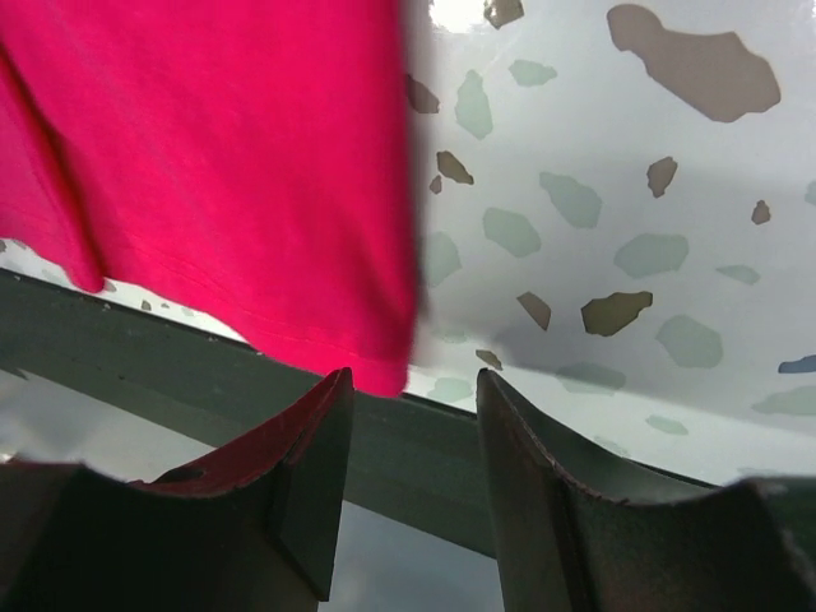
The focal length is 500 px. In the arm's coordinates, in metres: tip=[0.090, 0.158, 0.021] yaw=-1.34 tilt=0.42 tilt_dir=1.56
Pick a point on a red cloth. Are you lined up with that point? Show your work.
Red cloth: pixel (205, 152)
Going straight down, the gripper lands at: (435, 334)
Gap right in the picture ≈ -0.065 m
Gap up in the picture ≈ 0.054 m
Picture right, in the arm's axes = (cos(yaw), sin(yaw)) = (cos(-1.34), sin(-1.34)) = (0.229, -0.973)
Picture up, in the arm's axes = (-sin(yaw), cos(yaw)) = (0.973, 0.229)
Move = gap right × picture right + gap up × picture up = -0.065 × (0.229, -0.973) + 0.054 × (0.973, 0.229) = (0.038, 0.076) m
Target = tip + move = (0.090, 0.158) + (0.038, 0.076) = (0.128, 0.234) m
Distance to move = √(0.038² + 0.076²) = 0.085 m
Lined up (within 0.02 m)? 0.085 ≥ 0.02, so no
